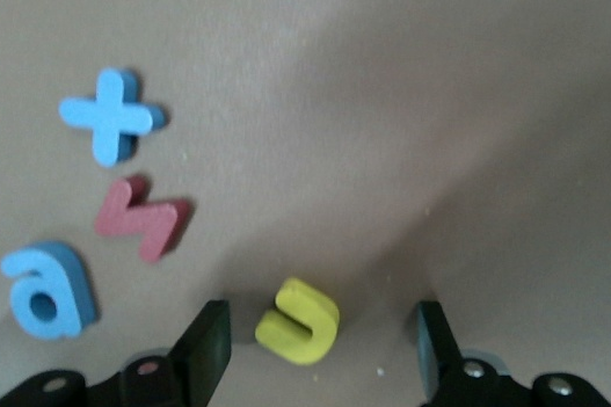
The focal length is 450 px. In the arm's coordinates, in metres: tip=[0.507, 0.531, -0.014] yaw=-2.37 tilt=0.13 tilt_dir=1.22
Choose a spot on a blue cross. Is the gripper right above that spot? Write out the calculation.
Blue cross: pixel (115, 116)
Where the gripper would land: (326, 322)
Gap right in the image: about -0.062 m
Gap up in the image: about 0.077 m
Image right, in the arm's axes = (cos(yaw), sin(yaw)) = (cos(-2.37), sin(-2.37)) = (-0.717, -0.697)
Image up, in the arm's axes = (-sin(yaw), cos(yaw)) = (0.697, -0.717)
Move = gap right * image right + gap up * image up = -0.062 * (-0.717, -0.697) + 0.077 * (0.697, -0.717) = (0.098, -0.012) m
Goal = tip + move = (0.507, 0.531) + (0.098, -0.012) = (0.605, 0.519) m
Length of the move = sqrt(0.098^2 + (-0.012)^2) = 0.099 m
Lined up (within 0.02 m)? 0.099 >= 0.02, so no
